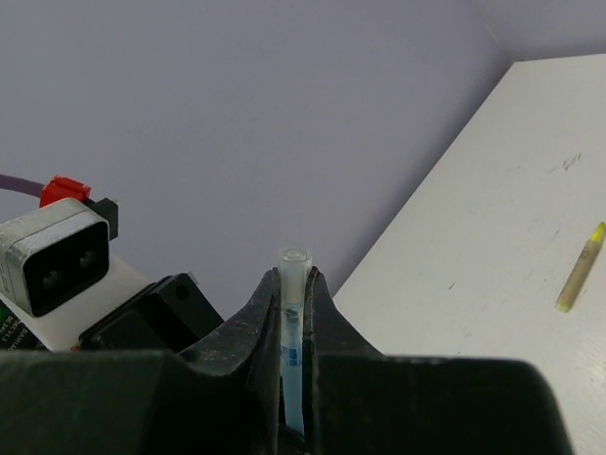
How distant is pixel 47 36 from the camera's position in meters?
0.548

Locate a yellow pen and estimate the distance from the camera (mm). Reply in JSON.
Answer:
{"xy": [582, 266], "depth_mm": 408}

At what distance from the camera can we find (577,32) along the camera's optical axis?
1.886ft

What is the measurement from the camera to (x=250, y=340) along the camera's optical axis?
0.084m

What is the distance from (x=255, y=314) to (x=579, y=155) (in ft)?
1.786

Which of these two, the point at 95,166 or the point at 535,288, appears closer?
the point at 535,288

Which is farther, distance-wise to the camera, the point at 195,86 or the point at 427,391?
the point at 195,86

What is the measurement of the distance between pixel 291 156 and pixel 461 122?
34.1cm

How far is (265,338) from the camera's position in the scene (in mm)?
87

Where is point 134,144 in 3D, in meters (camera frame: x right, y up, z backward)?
(-0.258, 0.127, -0.616)

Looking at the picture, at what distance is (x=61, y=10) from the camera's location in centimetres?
54.4

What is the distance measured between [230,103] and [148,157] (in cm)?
15.3

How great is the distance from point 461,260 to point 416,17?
425 mm

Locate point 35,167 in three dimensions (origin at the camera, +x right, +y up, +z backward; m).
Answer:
(-0.391, 0.087, -0.588)

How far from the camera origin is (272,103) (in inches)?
25.90

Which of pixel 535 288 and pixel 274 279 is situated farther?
pixel 535 288

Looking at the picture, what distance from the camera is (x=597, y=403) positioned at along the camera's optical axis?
0.340 metres

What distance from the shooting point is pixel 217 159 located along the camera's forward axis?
65.9 cm
